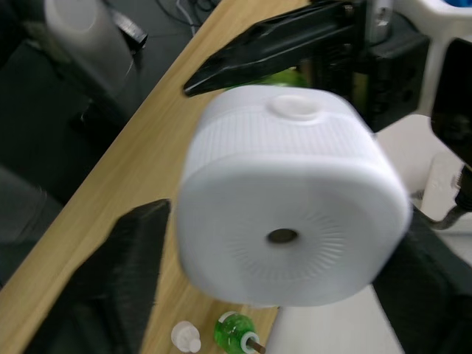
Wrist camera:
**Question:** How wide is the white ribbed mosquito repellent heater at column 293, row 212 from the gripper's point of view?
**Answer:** ~5 centimeters.

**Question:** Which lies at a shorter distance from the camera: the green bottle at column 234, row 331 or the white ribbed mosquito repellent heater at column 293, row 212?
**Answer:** The white ribbed mosquito repellent heater.

